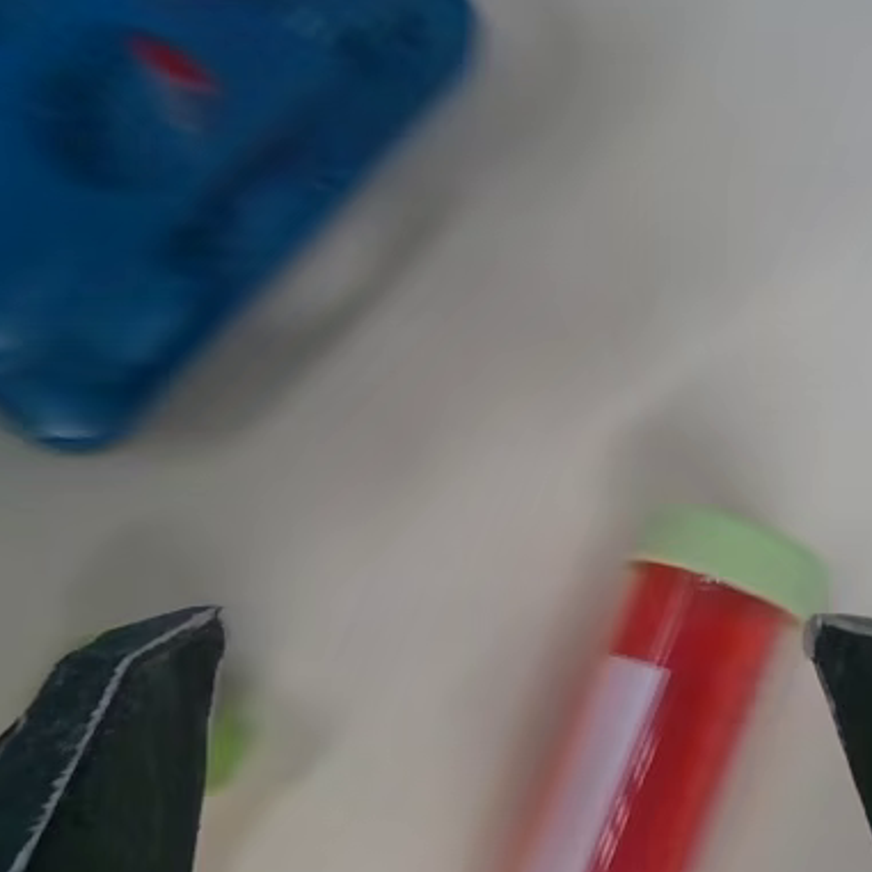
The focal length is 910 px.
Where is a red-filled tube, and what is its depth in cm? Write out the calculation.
Position in the image: (719, 584)
Edge pixels: (555, 776), (696, 837)
Span in pixels = √((696 - 555)² + (837 - 776)²) = 154 px
True span ≈ 2.8 cm
Depth = focal length × true span / span in pixels = 910 × 2.8 / 154 = 16.5 cm
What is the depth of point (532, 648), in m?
0.175
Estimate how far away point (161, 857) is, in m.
0.078
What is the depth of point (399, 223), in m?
0.187
